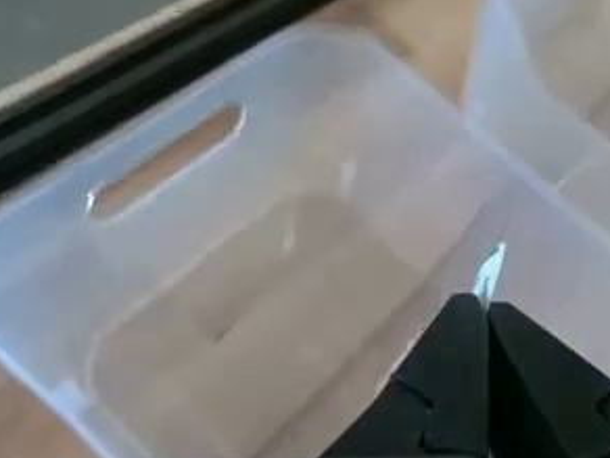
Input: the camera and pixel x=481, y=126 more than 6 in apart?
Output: Yes
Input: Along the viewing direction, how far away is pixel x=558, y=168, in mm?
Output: 281 mm
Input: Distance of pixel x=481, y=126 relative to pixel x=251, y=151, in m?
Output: 0.105 m
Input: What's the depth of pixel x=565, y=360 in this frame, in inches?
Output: 3.1 in
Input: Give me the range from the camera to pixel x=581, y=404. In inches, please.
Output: 2.7 in
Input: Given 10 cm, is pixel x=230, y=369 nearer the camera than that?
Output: No
